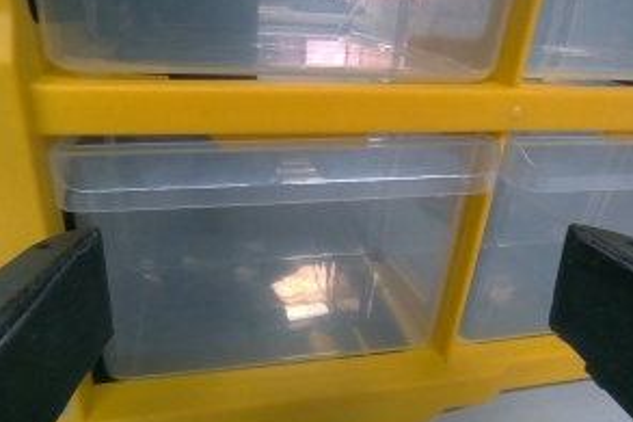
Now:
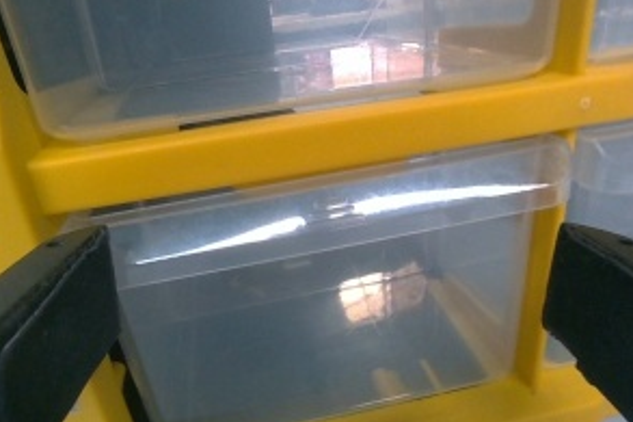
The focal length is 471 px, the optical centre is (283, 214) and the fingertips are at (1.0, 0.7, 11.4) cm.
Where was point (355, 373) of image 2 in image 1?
[294, 332]
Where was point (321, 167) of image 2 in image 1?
[291, 130]
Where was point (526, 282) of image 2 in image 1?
[451, 264]
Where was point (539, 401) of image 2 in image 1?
[449, 369]
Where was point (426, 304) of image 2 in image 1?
[366, 281]
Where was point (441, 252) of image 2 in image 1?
[384, 237]
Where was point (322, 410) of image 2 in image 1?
[260, 358]
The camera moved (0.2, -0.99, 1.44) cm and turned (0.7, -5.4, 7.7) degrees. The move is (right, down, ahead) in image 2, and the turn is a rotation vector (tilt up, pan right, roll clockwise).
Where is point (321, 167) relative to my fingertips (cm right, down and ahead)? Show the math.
Match in image 1: (291, 130)
Lens distortion: small
Corrected for the turn = (291, 130) rotated by (-0.7, 5.4, -7.7) degrees = (324, 132)
Disparity in y = 132 - 167 = -35 px
Pixels from centre = 132 - 214 = -82 px
Depth = (focal length * move down - pixels from centre * move ahead) / disparity = (471 * (-0.99) - (-82) * 1.44) / (-35) = (-466.29 - (-118.08)) / (-35) = -348.21 / (-35) = 9.9 cm
Right of the camera = (x - centre x) * depth / focal length = (321 - 283) * 9.9 / 471 = 0.8 cm
Down from the camera = (y - centre y) * depth / focal length = (167 - 214) * 9.9 / 471 = -1.0 cm
Offset = (right, down, depth) - fingertips = (0.8, -1.0, 9.9) - (1.0, 0.7, 11.4) = (-0.2, -1.7, -1.5) cm
Between the fingers? no
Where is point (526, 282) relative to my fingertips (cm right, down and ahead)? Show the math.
Match in image 1: (451, 264)
Lens distortion: small
Corrected for the turn = (451, 264) rotated by (-0.7, 5.4, -7.7) degrees = (509, 245)
Disparity in y = 245 - 282 = -37 px
Pixels from centre = 245 - 214 = 31 px
Depth = (focal length * move down - pixels from centre * move ahead) / disparity = (471 * (-0.99) - 31 * 1.44) / (-37) = (-466.29 - 44.64) / (-37) = -510.93 / (-37) = 13.8 cm
Right of the camera = (x - centre x) * depth / focal length = (526 - 283) * 13.8 / 471 = 7.1 cm
Down from the camera = (y - centre y) * depth / focal length = (282 - 214) * 13.8 / 471 = 2.0 cm
Offset = (right, down, depth) - fingertips = (7.1, 2.0, 13.8) - (1.0, 0.7, 11.4) = (6.1, 1.3, 2.4) cm
Between the fingers? no
